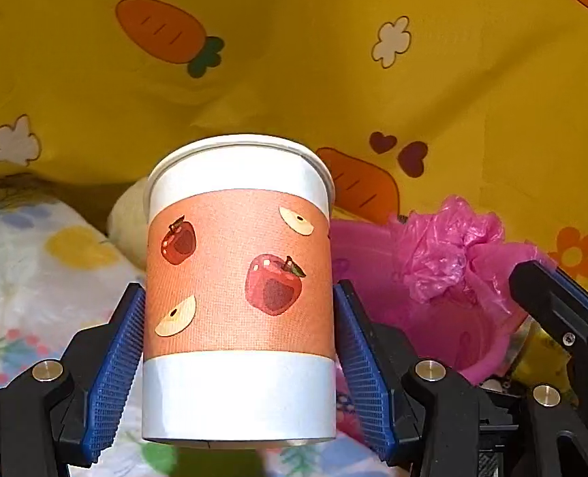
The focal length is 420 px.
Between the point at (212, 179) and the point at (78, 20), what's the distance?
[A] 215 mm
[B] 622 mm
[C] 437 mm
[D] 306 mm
C
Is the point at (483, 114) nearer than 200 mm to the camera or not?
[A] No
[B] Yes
A
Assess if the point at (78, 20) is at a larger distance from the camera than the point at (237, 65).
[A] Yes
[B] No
B
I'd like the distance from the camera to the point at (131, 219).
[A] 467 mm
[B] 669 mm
A
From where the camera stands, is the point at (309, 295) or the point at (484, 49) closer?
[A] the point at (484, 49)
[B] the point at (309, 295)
B
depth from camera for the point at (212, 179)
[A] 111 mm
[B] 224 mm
A
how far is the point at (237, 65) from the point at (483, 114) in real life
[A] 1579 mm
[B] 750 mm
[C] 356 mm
C
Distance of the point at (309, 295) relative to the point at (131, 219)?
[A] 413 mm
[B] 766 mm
A
